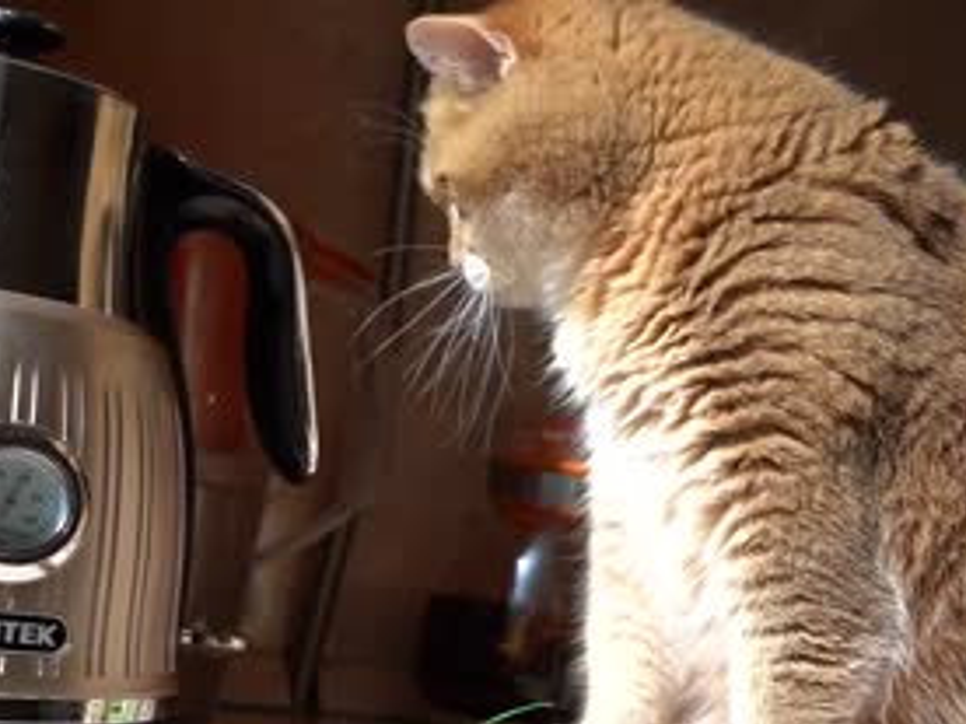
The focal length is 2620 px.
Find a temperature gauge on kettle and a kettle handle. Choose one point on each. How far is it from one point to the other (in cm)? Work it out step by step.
Temperature gauge on kettle: pixel (5, 501), depth ≈ 83.9 cm
Kettle handle: pixel (267, 295), depth ≈ 94.9 cm
Gap in the image plane ≈ 9.8 cm
Depth gap = 94.9 - 83.9 = 11.0 cm
Distance = √(gap in the image plane² + depth gap²) = √(9.8² + 11.0²) = 14.7 cm
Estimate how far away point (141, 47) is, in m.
1.186
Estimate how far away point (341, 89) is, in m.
1.246
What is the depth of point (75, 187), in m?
0.868
